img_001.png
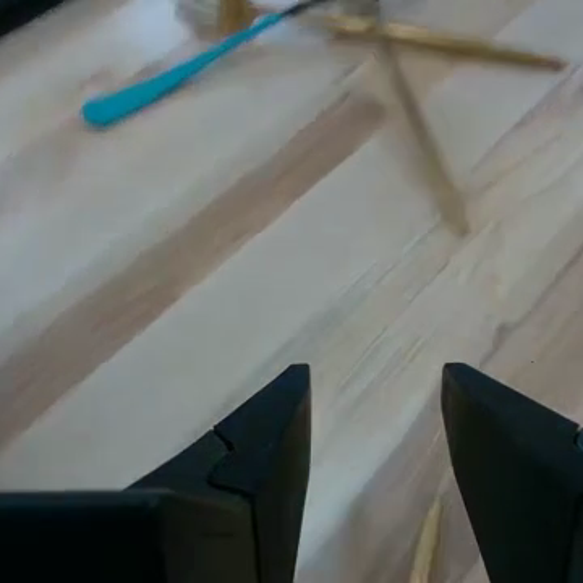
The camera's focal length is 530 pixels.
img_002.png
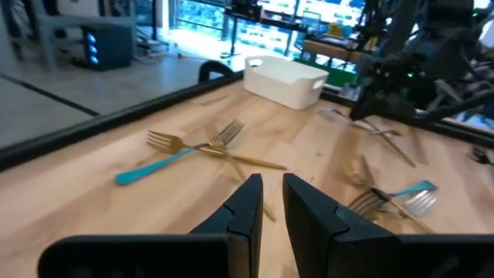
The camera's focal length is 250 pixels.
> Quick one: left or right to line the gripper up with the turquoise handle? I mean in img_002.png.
left
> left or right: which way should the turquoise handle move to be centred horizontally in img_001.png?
right
